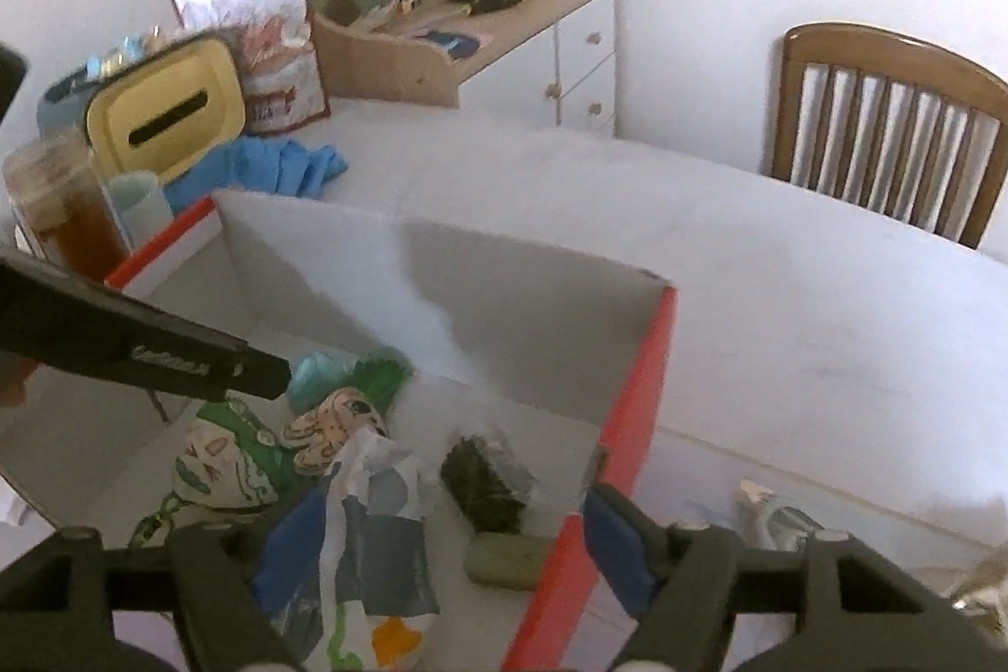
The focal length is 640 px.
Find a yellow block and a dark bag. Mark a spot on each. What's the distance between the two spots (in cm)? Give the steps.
Yellow block: at (501, 559), depth ≈ 27.7 cm
Dark bag: at (484, 481), depth ≈ 28.7 cm
Gap across the image ≈ 3.5 cm
Depth gap = 28.7 − 27.7 = 1.0 cm
Total distance = √(gap across the image² + depth gap²) = √(3.5² + 1.0²) = 3.6 cm
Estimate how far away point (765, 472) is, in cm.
30.9
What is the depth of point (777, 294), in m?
0.41
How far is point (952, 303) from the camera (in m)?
0.38
